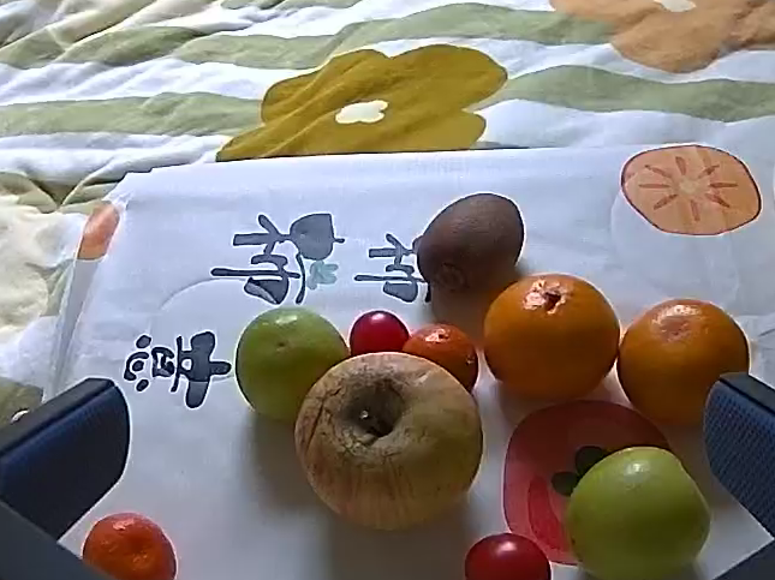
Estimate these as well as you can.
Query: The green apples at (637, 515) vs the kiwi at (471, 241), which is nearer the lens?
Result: the green apples
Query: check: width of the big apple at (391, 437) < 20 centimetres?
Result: yes
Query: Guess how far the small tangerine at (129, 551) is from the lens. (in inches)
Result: ~12 inches
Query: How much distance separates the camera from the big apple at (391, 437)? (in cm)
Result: ~33 centimetres
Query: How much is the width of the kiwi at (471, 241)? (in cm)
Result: ~5 centimetres
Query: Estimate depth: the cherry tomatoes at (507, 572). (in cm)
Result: ~31 centimetres
